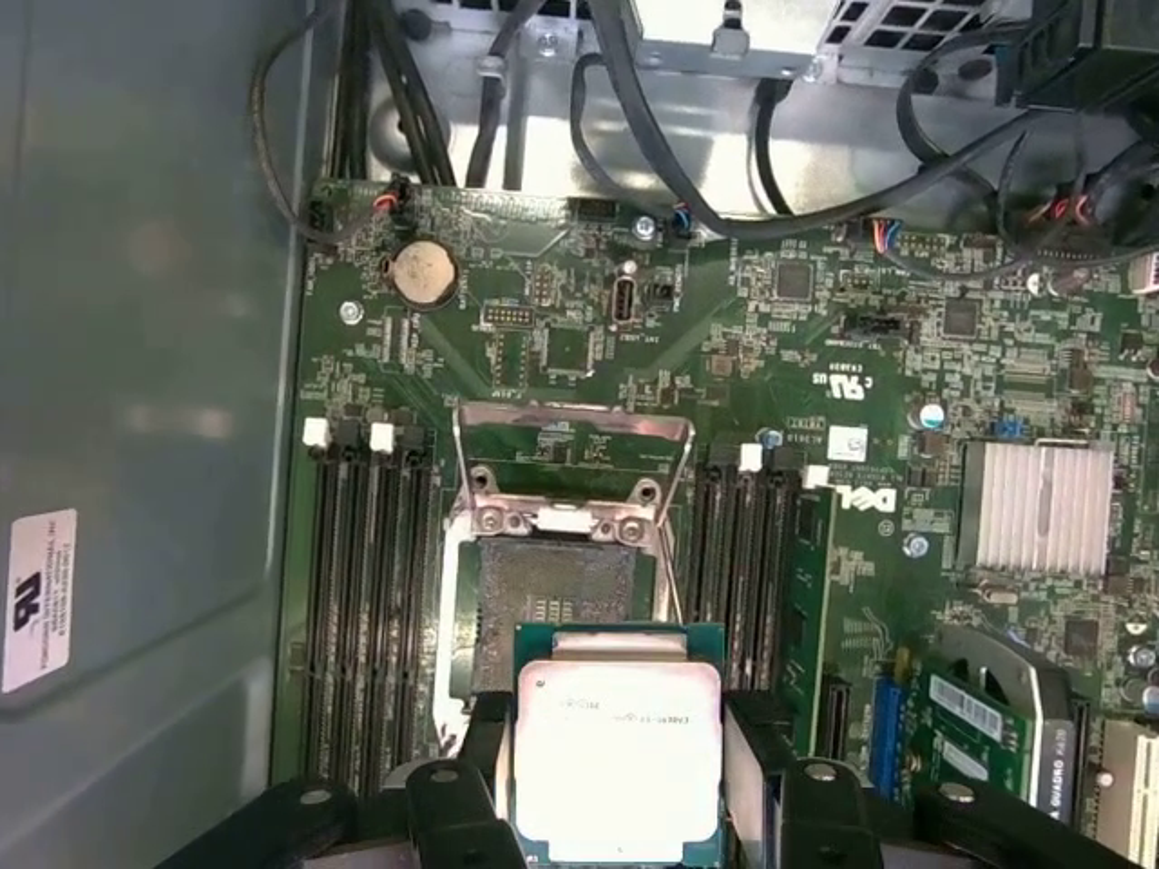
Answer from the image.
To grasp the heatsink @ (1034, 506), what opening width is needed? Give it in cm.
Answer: Roughly 4.7 cm
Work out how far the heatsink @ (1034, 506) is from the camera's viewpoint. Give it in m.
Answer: Roughly 0.234 m
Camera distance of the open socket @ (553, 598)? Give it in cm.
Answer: Roughly 23.8 cm
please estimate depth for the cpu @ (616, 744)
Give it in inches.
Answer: Roughly 5.9 in
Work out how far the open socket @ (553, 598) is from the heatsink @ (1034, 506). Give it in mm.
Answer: Roughly 162 mm
